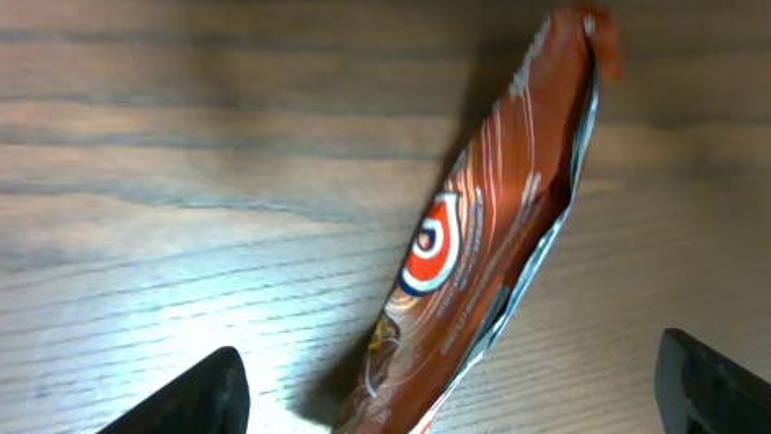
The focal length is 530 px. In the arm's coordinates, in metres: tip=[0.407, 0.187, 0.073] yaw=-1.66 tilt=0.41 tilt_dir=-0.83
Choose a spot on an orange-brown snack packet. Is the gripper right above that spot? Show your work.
Orange-brown snack packet: pixel (467, 255)
Spot straight below the gripper: (367, 269)
Error right in the picture: about 0.029 m
Error up in the picture: about 0.007 m
Picture right, in the arm's axes = (cos(yaw), sin(yaw)) = (cos(-1.66), sin(-1.66)) = (-0.089, -0.996)
Picture up, in the arm's axes = (-sin(yaw), cos(yaw)) = (0.996, -0.089)
Move = error right * picture right + error up * picture up = 0.029 * (-0.089, -0.996) + 0.007 * (0.996, -0.089) = (0.004, -0.030) m
New position = tip + move = (0.407, 0.187) + (0.004, -0.030) = (0.411, 0.157) m
Length of the move = sqrt(0.004^2 + (-0.030)^2) = 0.030 m
Lined up (within 0.02 m)? 0.030 >= 0.02, so no
